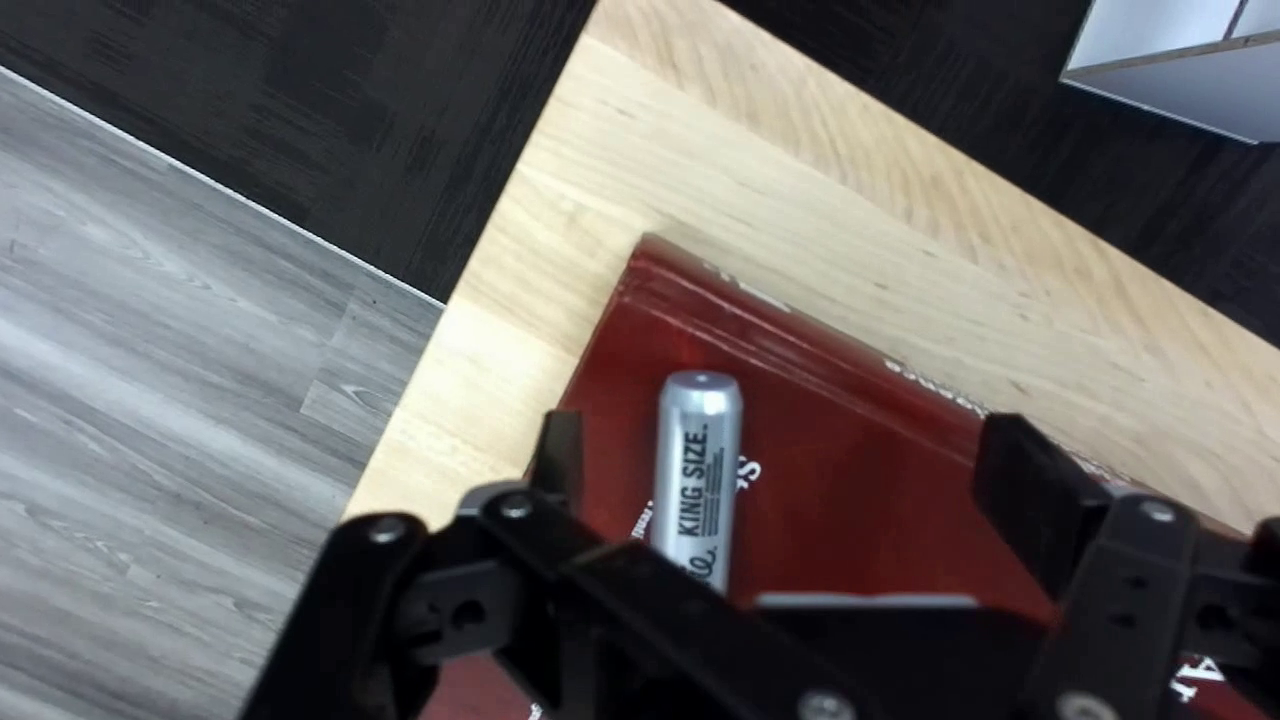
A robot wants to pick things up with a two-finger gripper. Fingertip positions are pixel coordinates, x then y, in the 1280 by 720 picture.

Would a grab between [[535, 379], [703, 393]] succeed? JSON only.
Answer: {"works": false, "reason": "finger_hits_object"}

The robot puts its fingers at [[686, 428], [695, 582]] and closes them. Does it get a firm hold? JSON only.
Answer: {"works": false, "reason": "finger_hits_object"}

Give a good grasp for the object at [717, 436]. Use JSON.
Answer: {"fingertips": [[615, 469], [778, 475]]}

